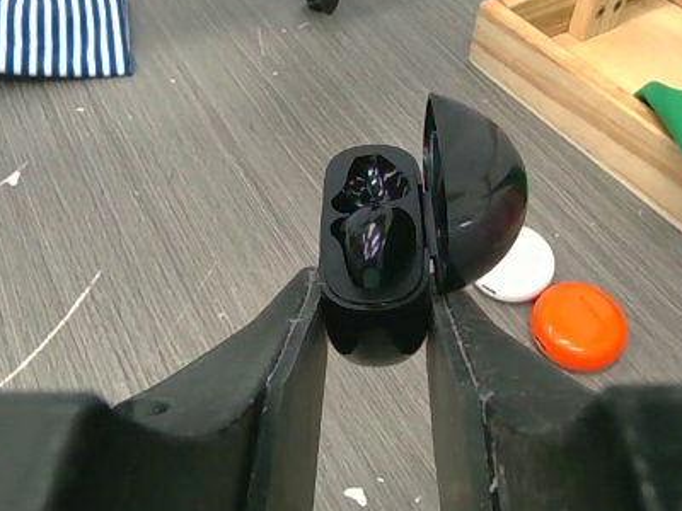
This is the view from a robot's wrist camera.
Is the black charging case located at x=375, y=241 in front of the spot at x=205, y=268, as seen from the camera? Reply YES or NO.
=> YES
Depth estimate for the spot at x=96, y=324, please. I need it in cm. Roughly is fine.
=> 35 cm
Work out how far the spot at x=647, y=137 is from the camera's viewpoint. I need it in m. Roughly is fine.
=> 0.39 m
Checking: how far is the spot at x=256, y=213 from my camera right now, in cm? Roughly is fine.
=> 40 cm
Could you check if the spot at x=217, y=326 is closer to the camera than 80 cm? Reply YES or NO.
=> YES
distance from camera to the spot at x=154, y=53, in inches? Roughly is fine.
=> 20 in
